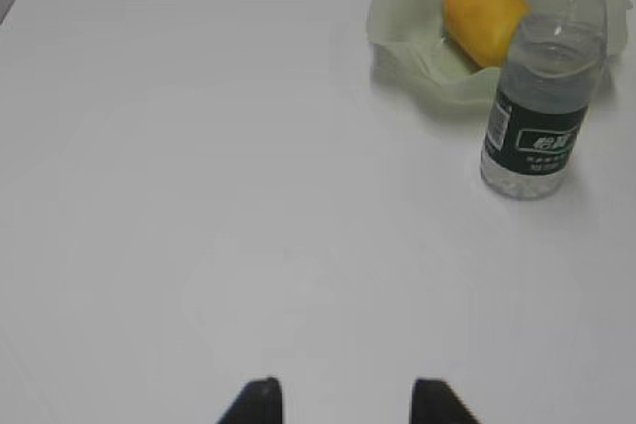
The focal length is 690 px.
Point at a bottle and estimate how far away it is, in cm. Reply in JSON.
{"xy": [559, 44], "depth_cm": 39.6}
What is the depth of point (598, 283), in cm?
42.8
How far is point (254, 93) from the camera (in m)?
0.557
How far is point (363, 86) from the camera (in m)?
0.563
